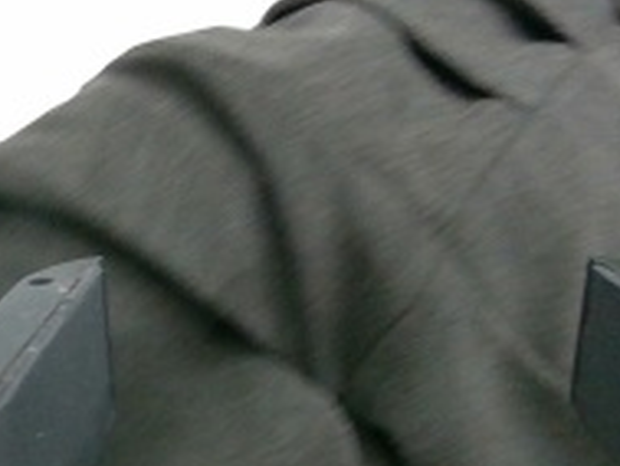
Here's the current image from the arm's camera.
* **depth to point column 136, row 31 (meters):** 0.222
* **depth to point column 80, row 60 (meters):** 0.209
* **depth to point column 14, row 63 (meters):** 0.199
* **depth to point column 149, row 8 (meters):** 0.228
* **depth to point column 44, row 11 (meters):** 0.211
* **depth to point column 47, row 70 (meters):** 0.203
